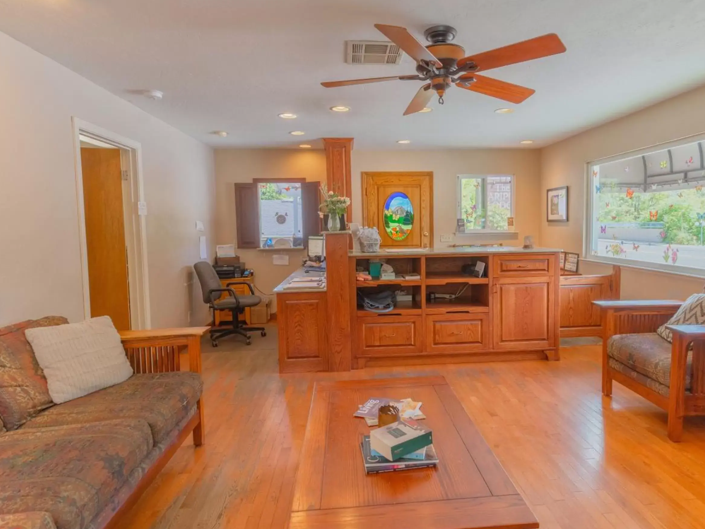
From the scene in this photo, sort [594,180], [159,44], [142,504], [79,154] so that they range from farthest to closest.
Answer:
[594,180]
[79,154]
[159,44]
[142,504]

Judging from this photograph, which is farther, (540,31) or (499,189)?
(499,189)

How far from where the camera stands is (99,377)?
2290mm

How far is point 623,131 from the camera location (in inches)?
159

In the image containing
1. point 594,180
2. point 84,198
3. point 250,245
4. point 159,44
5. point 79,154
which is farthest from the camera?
point 250,245

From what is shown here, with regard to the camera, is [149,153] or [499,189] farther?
[499,189]

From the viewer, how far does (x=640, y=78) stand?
2893 millimetres

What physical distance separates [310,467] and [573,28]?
2.62 metres

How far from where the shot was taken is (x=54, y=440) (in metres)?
1.77

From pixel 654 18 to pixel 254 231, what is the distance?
510 centimetres

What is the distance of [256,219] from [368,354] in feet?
10.1

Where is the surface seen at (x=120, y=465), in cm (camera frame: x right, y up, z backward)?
(-89, -78, -168)

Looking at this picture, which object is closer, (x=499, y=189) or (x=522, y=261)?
(x=522, y=261)

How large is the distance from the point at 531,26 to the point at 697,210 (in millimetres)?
2519

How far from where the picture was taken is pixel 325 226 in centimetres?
398

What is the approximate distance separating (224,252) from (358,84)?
365 cm

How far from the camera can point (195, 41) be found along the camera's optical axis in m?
2.45

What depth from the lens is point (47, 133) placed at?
8.84ft

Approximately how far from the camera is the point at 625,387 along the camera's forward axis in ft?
9.88

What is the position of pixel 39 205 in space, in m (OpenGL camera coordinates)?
(-1.88, 0.37, -2.63)

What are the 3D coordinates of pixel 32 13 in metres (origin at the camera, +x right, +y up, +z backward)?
(-1.61, 1.27, -2.16)

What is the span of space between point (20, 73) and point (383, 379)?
109 inches

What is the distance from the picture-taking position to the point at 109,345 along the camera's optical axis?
2.41m
